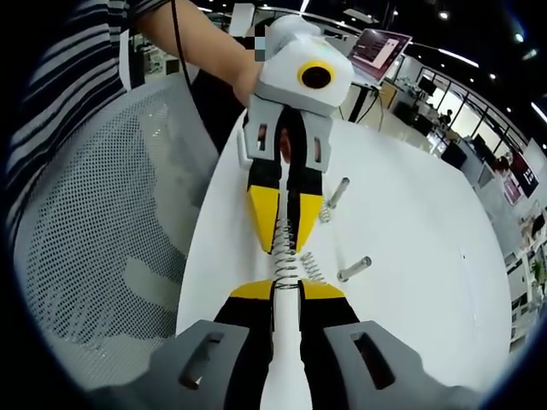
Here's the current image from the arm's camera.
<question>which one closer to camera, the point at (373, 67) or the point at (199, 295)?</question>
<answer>point at (199, 295)</answer>
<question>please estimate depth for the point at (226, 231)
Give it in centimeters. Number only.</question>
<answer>22.7</answer>
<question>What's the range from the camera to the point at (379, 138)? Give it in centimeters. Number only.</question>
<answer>52.5</answer>
